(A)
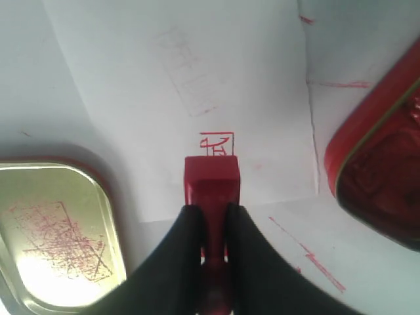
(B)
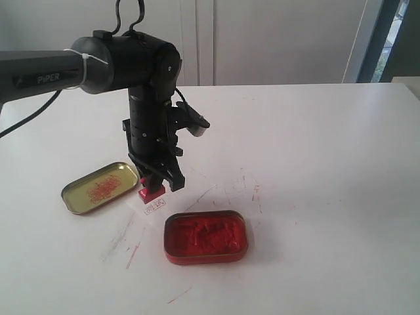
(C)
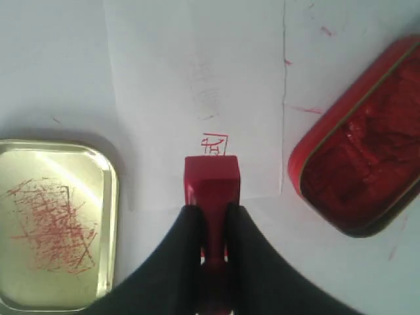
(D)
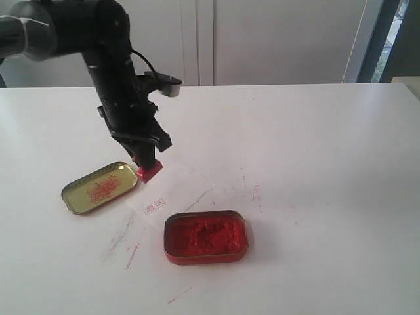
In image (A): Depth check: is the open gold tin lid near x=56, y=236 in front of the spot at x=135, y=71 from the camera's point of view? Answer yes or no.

no

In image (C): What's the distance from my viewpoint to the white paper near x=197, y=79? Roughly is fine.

0.20 meters

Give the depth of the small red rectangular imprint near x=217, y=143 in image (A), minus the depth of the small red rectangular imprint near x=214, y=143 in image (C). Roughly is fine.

-0.05 meters

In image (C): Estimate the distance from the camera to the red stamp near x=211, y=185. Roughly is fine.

0.11 meters

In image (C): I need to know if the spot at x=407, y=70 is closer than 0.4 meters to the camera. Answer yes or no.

yes

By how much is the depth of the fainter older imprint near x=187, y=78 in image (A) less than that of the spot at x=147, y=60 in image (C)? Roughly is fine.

0.04 meters

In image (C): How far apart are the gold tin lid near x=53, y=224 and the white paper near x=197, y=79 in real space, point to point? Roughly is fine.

0.13 meters

